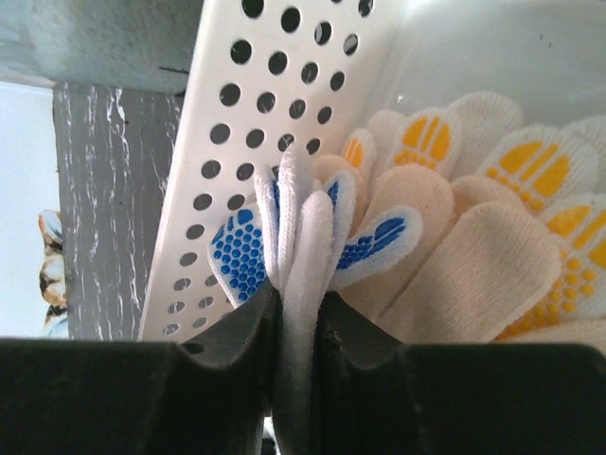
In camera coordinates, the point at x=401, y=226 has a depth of 11.9 cm.
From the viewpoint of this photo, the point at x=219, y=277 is 15.0 cm away.
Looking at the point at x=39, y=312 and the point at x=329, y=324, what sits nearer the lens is the point at x=329, y=324.
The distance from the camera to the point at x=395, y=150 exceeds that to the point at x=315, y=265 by 3.8 cm.
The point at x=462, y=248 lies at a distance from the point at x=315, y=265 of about 4.6 cm.
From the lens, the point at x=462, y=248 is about 11.4 cm away.
